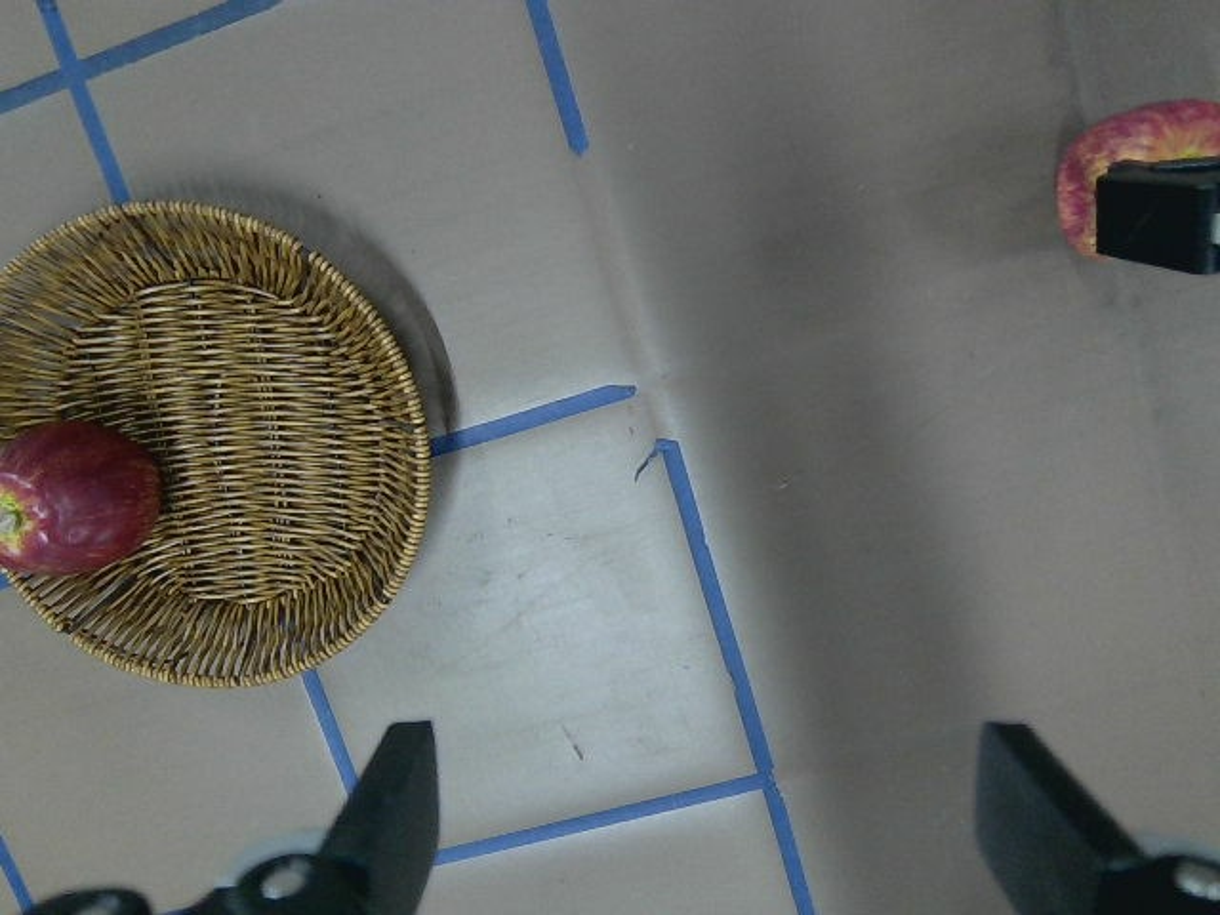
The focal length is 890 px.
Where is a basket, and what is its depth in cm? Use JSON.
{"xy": [180, 325], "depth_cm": 47.2}
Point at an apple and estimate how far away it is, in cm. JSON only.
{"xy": [1158, 132], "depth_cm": 36.7}
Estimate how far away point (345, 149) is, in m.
0.452
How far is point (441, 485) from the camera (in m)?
0.487
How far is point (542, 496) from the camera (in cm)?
48.5
